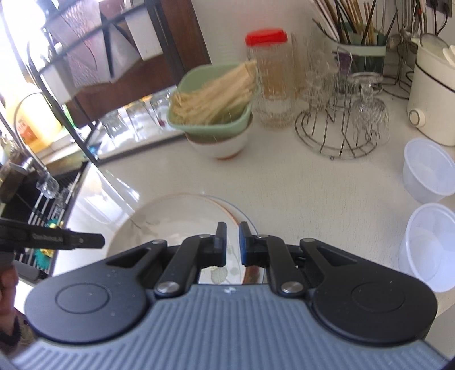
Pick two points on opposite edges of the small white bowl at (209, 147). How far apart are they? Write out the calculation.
True size ≈ 8.6 cm
Edge pixels: (195, 149), (248, 136)
Size in the image = √((248 − 195)² + (149 − 136)²) = 55 px
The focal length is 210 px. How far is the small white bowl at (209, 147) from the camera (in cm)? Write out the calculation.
Distance = focal length × true size / size in the image = 210 × 8.6 / 55 = 32.8 cm
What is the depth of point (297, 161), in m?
0.336
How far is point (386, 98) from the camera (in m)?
0.407
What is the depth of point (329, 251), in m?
0.076
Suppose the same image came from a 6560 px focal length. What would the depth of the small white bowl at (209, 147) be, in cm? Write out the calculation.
Distance = focal length × true size / size in the image = 6560 × 8.6 / 55 = 1025.7 cm
